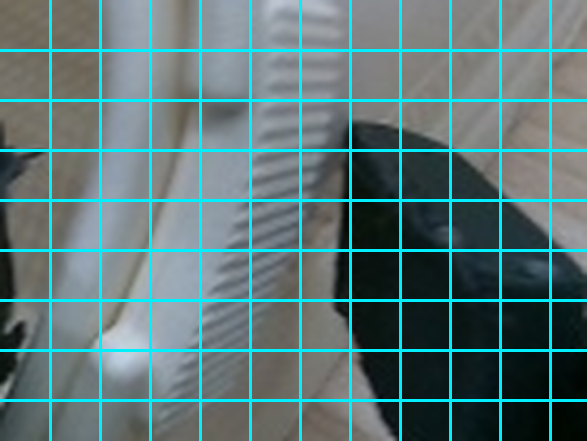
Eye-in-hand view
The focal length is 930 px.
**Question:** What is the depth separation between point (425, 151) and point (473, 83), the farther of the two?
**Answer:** 3.0 cm

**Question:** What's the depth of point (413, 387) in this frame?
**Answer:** 8.5 cm

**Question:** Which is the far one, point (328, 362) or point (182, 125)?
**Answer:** point (328, 362)

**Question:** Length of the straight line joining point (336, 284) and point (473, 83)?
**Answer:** 3.8 cm

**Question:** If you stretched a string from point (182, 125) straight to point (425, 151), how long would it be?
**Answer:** 2.3 cm

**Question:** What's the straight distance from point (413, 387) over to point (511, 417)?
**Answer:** 0.9 cm

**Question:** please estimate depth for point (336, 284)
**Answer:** 9.9 cm

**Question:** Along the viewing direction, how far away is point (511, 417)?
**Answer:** 7.8 cm

